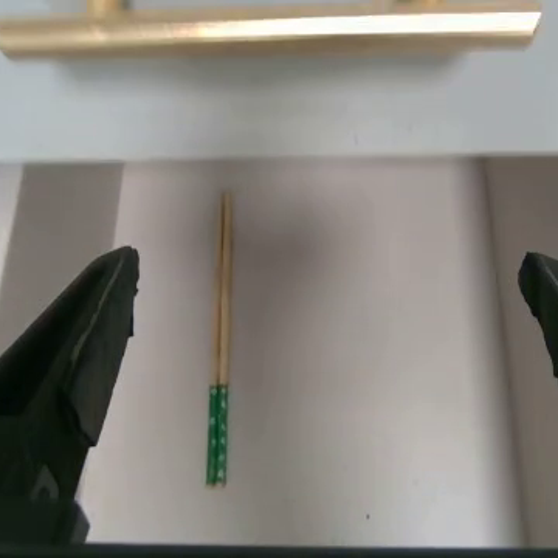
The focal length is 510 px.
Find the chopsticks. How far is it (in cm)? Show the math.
Position in the image: (219, 338)
Endpoints: (216, 486), (224, 194)
Span in the image = √((224 - 216)² + (486 - 194)²) = 292 px
Physical span ≈ 23.7 cm
Distance = focal length × physical span / span in the image = 510 × 23.7 / 292 = 41.4 cm
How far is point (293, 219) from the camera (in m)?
0.44
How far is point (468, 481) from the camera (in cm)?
36.5
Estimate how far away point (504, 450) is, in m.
0.37
